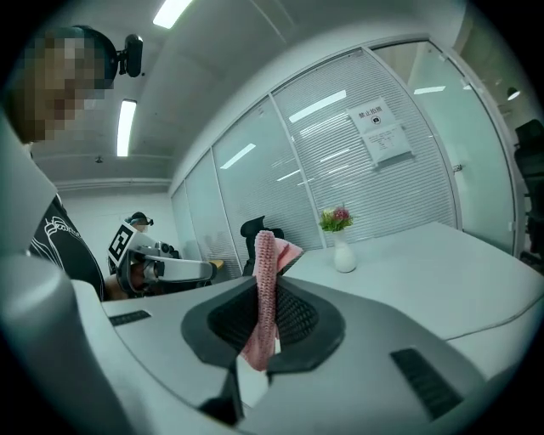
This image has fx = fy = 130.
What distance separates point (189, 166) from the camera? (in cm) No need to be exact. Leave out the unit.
215
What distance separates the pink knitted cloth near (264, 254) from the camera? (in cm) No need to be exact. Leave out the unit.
10
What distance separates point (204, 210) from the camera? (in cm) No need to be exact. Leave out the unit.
197
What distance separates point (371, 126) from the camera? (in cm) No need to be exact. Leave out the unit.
70
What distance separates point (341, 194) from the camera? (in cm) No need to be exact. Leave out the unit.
91
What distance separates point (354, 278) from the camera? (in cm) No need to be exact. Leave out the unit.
45
